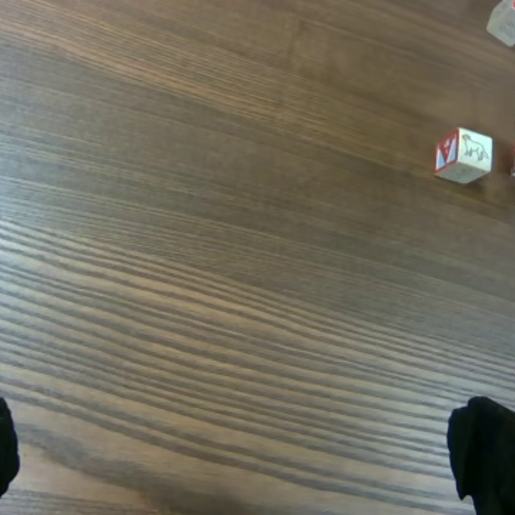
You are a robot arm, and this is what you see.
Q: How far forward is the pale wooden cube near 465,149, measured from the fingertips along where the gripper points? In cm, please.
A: ~27.8 centimetres
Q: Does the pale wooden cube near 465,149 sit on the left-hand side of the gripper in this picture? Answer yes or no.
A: no
